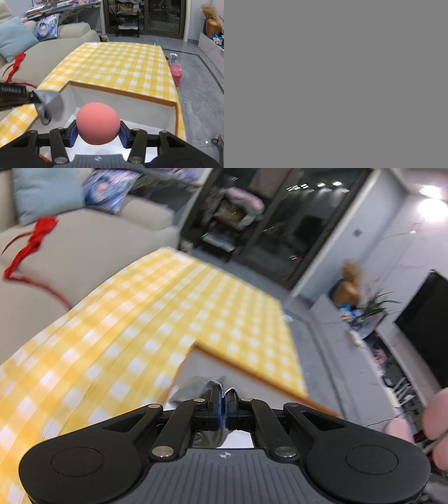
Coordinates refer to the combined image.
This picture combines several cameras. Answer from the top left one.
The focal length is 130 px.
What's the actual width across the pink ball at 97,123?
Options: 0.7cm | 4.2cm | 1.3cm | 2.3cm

4.2cm

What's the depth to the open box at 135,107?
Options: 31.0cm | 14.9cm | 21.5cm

31.0cm

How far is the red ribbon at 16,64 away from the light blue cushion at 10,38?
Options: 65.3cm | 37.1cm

37.1cm

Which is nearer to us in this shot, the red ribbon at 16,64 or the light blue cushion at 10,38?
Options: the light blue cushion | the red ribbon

the red ribbon

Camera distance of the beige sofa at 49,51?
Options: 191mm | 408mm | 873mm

873mm

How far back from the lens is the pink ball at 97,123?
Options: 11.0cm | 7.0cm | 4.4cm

11.0cm

